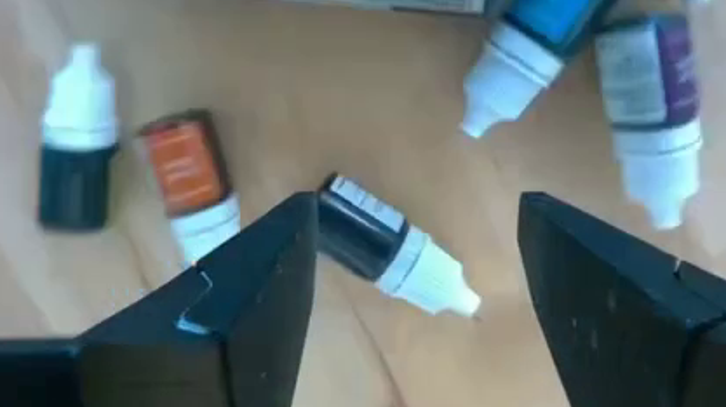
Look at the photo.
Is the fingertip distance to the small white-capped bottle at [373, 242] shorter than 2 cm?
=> no
